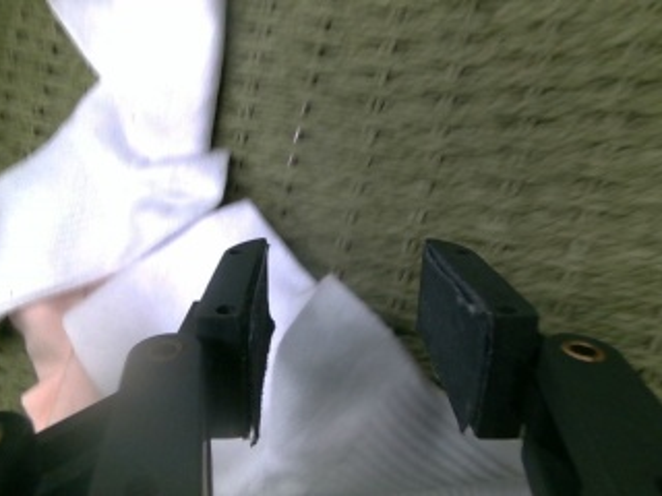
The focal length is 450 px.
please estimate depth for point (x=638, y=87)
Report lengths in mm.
143 millimeters.
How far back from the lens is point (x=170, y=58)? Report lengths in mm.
173 millimeters.
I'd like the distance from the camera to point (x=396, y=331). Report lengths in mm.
161 millimeters.
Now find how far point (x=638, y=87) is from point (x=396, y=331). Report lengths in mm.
108 millimeters.
